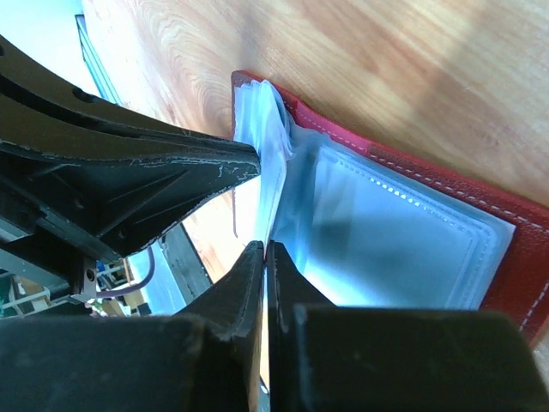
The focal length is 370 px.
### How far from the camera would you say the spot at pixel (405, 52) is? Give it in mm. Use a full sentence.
Seen from the camera, the spot at pixel (405, 52) lies at a depth of 102 millimetres.

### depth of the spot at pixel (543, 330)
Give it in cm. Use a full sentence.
From the viewpoint of this photo, the spot at pixel (543, 330) is 9.2 centimetres away.

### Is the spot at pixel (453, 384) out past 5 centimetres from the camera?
No.

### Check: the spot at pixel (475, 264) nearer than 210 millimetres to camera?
Yes.

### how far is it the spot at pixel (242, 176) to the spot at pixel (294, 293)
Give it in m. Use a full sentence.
The actual distance between the spot at pixel (242, 176) and the spot at pixel (294, 293) is close to 0.095 metres.

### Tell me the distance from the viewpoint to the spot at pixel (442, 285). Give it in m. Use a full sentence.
The z-distance from the camera to the spot at pixel (442, 285) is 0.106 metres.

